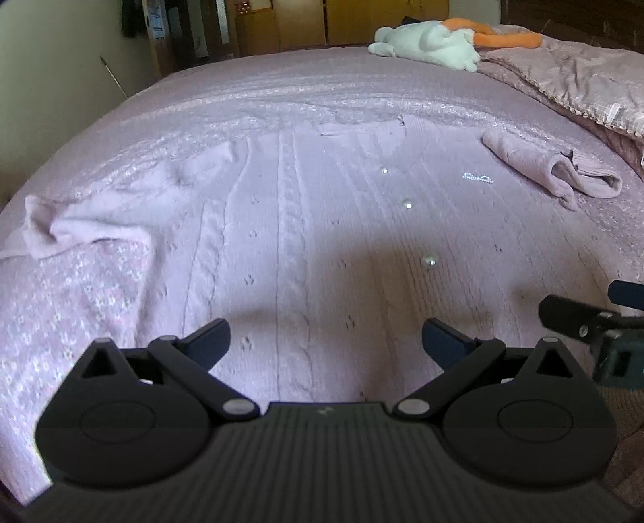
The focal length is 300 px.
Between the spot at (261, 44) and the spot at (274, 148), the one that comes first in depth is the spot at (274, 148).
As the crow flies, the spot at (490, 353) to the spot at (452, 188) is 24.9 centimetres.
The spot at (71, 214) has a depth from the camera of 30.9 centimetres.
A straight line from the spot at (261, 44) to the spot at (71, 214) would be 263.0 centimetres long.
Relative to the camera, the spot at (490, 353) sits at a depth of 7.9 centimetres.
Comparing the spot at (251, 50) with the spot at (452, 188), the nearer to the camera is the spot at (452, 188).
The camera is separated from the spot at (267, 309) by 19.8 centimetres.
